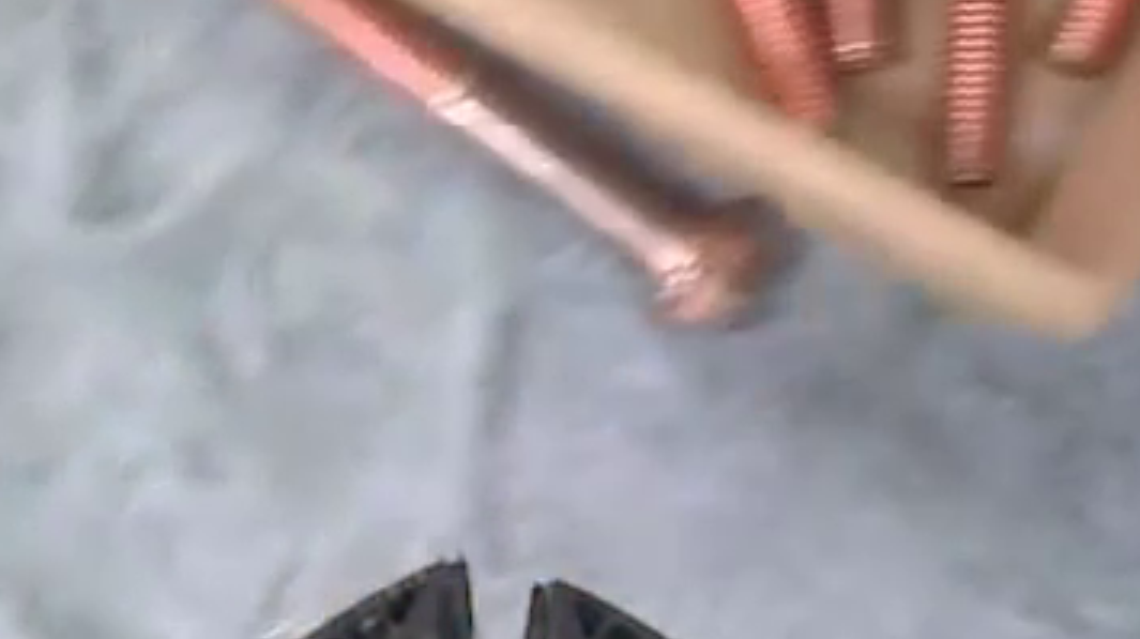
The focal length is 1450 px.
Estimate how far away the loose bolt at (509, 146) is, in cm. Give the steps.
Real span: about 6.5 cm
Endpoints: (348, 54), (763, 291)
Span in pixels = sqrt((763 - 348)^2 + (291 - 54)^2) = 478 px
Distance from the camera = focal length * real span / span in pixels = 1450 * 6.5 / 478 = 19.7 cm
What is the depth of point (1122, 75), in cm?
19.5
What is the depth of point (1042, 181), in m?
0.196
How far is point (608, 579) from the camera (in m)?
0.206
